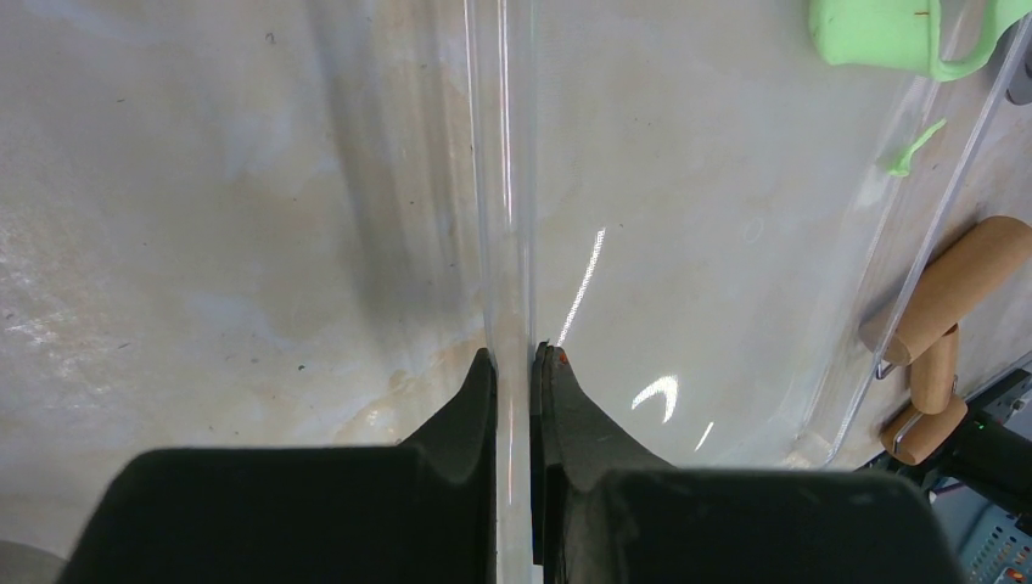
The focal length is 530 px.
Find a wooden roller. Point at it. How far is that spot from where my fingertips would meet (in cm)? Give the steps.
Where the fingertips would meet: pixel (524, 360), depth ≈ 14.9 cm
Wooden roller: pixel (991, 252), depth ≈ 29.1 cm
Ahead = object depth - fingertip depth = 29.1 - 14.9 = 14.2 cm
Right of the fingertips ≈ 26.1 cm
Down from the fingertips ≈ -4.1 cm
Distance = √(ahead² + right² + down²) = √(14.2² + 26.1² + (-4.1)²) = 30.0 cm
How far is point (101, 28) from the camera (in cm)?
9.7
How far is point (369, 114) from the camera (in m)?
0.126
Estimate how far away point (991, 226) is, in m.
0.298
